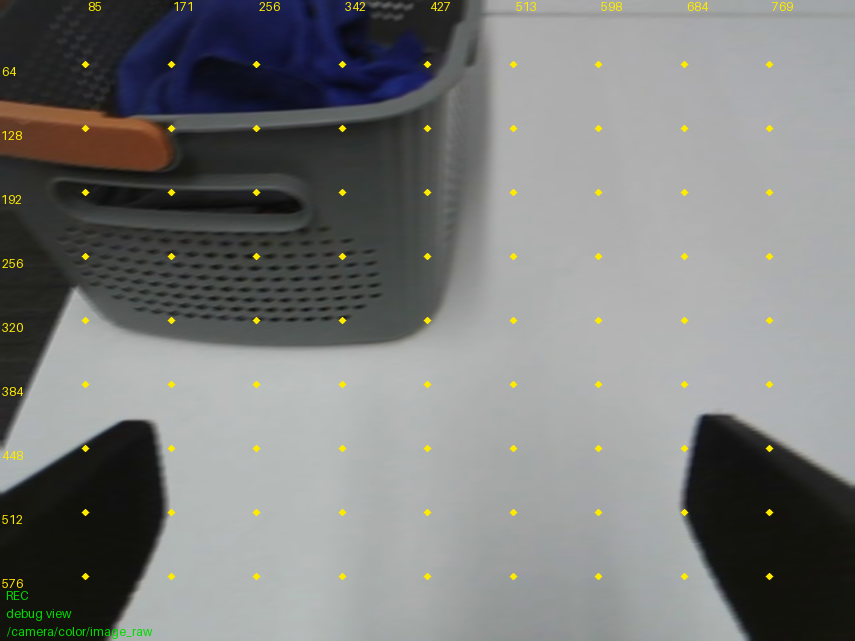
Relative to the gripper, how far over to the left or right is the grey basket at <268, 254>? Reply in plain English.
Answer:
About 7.9 cm to the left.
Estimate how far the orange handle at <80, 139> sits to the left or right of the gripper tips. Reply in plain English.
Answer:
That's 13.7 cm to the left.
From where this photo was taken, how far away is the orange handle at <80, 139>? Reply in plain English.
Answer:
Looks like 27.1 cm.
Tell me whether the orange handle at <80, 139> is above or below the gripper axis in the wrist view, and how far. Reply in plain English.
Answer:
Jog 3.4 cm up.
